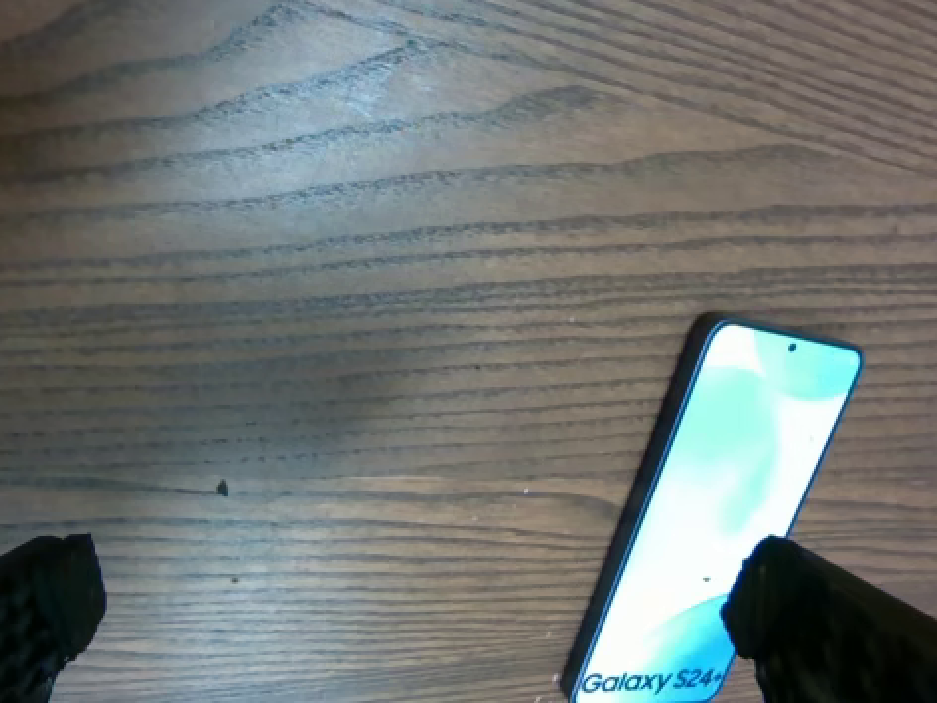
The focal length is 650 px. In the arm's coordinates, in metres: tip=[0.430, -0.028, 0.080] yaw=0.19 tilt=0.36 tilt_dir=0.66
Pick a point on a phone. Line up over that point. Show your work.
Phone: pixel (767, 378)
Where the gripper would land: (286, 382)
Offset right in the picture ≈ 0.162 m
Offset up in the picture ≈ -0.013 m
Picture right, in the arm's axes = (cos(yaw), sin(yaw)) = (cos(0.19), sin(0.19)) = (0.982, 0.189)
Picture up, in the arm's axes = (-sin(yaw), cos(yaw)) = (-0.189, 0.982)
Move = offset right × picture right + offset up × picture up = 0.162 × (0.982, 0.189) + (-0.013) × (-0.189, 0.982) = (0.162, 0.018) m
Goal = tip + move = (0.430, -0.028) + (0.162, 0.018) = (0.592, -0.010) m
Distance to move = √(0.162² + 0.018²) = 0.163 m
Lined up to begin with (within 0.02 m)? 0.163 ≥ 0.02, so no
